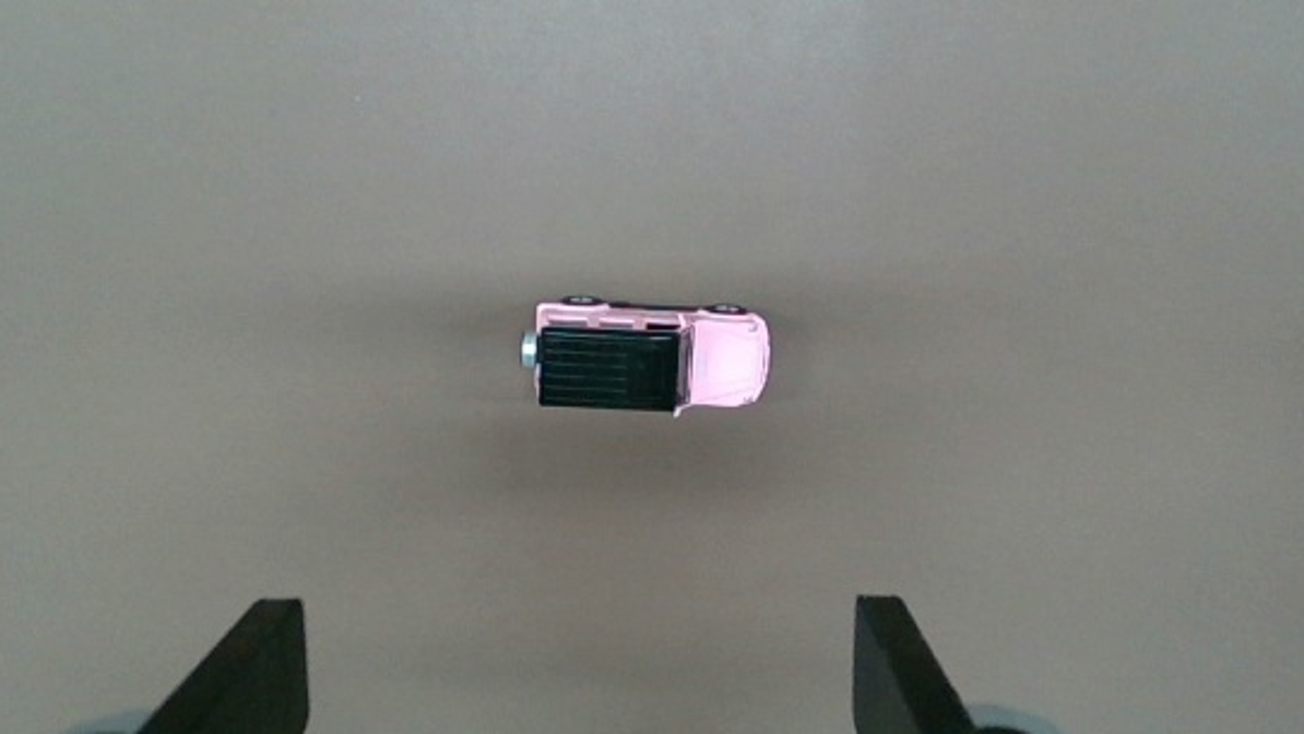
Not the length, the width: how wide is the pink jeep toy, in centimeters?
~5.1 centimetres
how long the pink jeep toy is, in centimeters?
~12.7 centimetres
